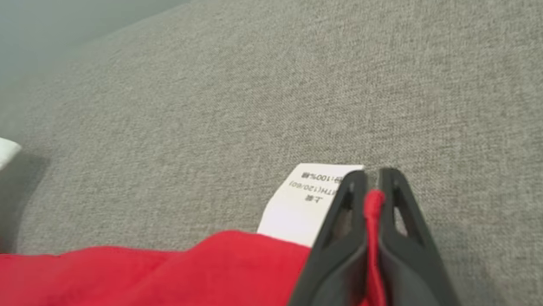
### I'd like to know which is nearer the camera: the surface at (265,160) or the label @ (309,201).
the label @ (309,201)

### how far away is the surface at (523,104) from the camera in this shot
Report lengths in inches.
4.6 in

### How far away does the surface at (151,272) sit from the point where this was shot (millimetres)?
156 mm

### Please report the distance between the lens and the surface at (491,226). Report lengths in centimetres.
10.6 cm

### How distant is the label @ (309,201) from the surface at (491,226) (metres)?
0.055 m

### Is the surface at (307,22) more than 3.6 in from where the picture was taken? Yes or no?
yes

